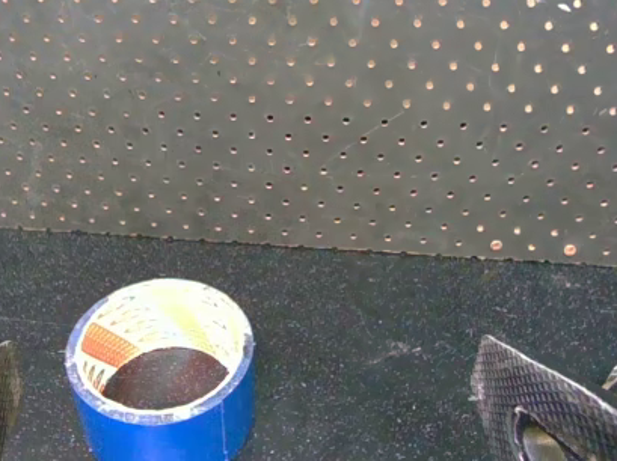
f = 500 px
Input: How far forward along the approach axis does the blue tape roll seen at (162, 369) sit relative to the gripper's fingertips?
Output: 5.1 inches forward.
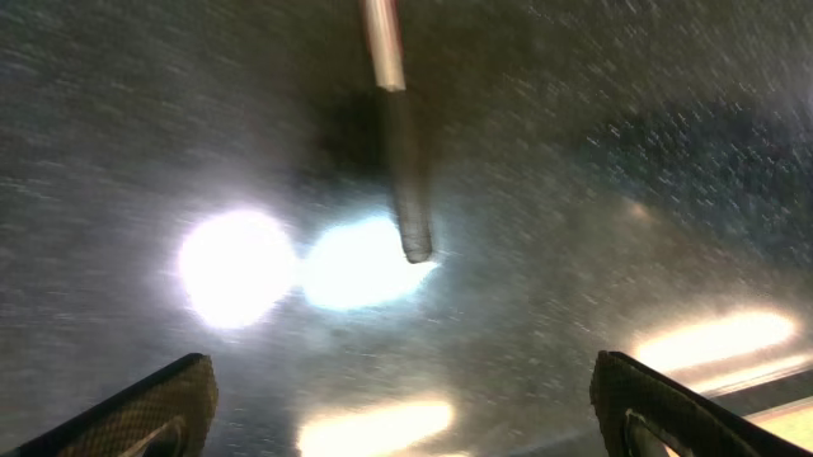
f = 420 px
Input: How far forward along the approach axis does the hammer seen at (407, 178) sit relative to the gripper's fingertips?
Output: 4.3 inches forward.
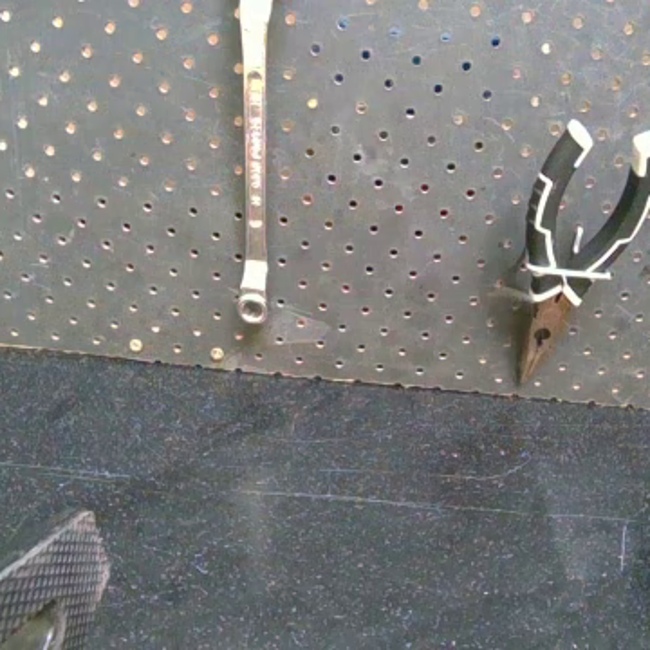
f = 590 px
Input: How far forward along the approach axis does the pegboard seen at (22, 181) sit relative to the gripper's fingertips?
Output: 9.6 inches forward.
